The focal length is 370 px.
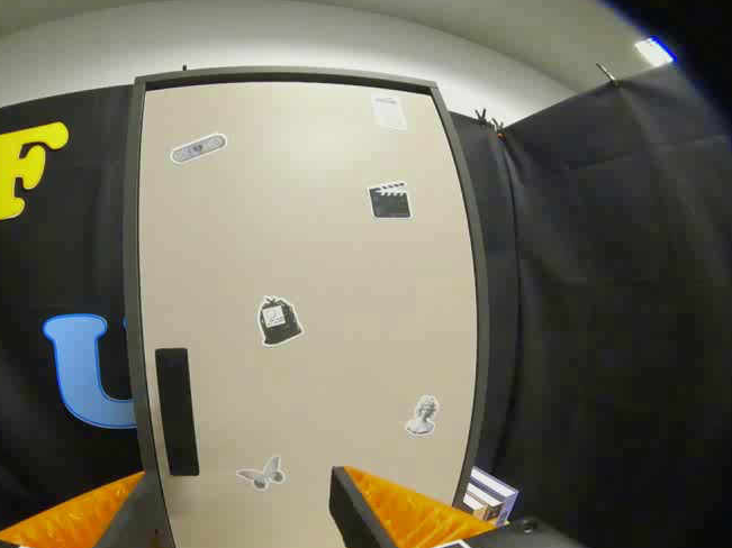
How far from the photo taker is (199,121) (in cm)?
32.4

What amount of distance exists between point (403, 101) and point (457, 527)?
0.449 meters

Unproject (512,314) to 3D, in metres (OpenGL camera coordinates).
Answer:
(0.456, -0.123, -1.063)

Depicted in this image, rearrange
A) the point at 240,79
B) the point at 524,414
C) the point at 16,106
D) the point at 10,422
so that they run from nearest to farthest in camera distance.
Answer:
the point at 240,79 < the point at 10,422 < the point at 16,106 < the point at 524,414

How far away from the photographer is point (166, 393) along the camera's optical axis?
10.97 inches

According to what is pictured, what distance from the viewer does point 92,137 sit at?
0.663 meters

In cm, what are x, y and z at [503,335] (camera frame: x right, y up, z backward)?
(42.5, -18.9, -105.0)

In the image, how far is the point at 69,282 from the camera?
590 mm

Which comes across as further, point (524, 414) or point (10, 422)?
point (524, 414)

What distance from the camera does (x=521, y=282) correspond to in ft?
3.517

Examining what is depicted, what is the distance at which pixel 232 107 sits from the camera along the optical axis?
13.27 inches

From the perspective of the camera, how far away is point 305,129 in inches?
14.02

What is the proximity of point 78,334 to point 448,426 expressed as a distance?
717 mm

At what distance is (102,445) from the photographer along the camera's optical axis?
55.3 centimetres

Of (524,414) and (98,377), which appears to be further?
(524,414)

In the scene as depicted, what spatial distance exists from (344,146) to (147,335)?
11.41 inches

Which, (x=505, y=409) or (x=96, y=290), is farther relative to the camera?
(x=505, y=409)

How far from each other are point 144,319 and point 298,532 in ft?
1.037

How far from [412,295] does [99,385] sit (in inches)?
26.18

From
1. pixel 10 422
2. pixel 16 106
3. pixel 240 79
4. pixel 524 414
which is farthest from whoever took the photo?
pixel 524 414

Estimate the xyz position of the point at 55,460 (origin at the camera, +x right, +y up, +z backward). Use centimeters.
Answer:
(-64.7, -47.0, -48.6)

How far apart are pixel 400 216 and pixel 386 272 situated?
0.068 meters

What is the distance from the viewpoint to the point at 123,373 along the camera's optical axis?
23.98 inches
